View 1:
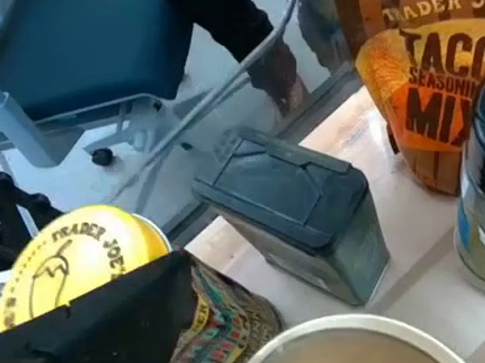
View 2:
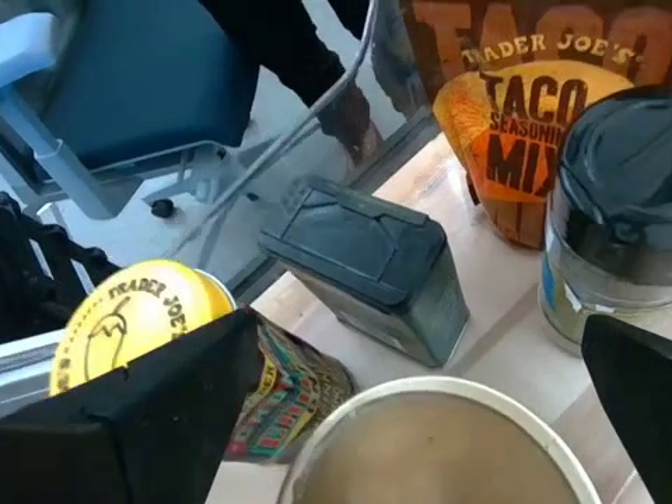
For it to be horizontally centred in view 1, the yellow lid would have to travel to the right.
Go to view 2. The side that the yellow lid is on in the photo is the left.
